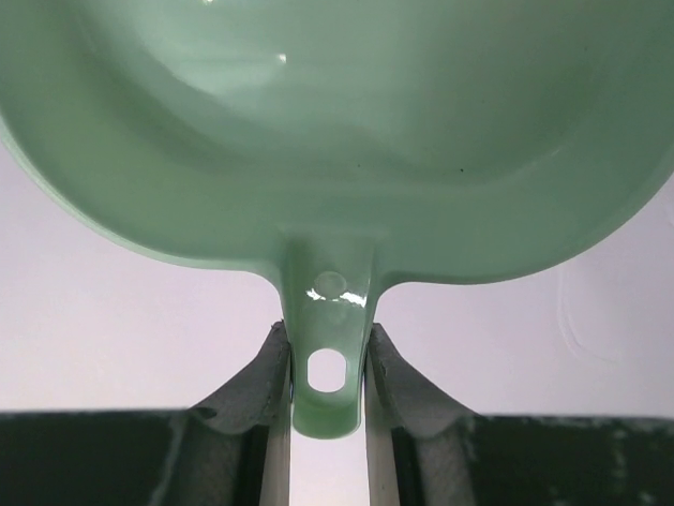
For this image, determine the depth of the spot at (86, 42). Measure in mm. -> Roughly 102 mm.
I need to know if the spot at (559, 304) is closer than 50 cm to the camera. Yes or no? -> yes
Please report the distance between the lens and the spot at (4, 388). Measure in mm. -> Roughly 273 mm.
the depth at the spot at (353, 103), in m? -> The spot at (353, 103) sits about 0.116 m away.
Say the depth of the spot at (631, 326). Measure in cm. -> Maybe 22.8 cm.
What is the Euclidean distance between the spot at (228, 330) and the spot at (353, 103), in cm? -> I'd say 17.6 cm.
